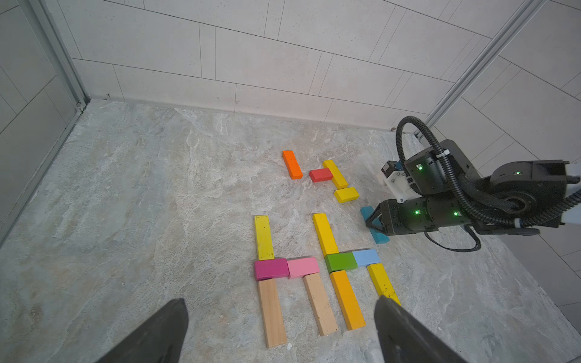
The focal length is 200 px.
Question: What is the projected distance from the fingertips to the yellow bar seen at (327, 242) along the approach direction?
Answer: 10.3 in

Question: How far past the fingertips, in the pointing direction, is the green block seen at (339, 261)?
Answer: 9.2 in

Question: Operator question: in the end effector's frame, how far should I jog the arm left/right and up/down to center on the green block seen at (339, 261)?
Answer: 4.5 in right / 8.2 in down

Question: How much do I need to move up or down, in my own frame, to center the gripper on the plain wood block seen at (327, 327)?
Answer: 9.6 in down

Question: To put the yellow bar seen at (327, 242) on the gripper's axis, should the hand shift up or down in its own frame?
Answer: down

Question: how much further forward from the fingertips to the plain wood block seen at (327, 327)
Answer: 5.3 in

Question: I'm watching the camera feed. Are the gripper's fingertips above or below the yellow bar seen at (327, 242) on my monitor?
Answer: below

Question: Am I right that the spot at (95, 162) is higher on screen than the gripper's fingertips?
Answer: yes

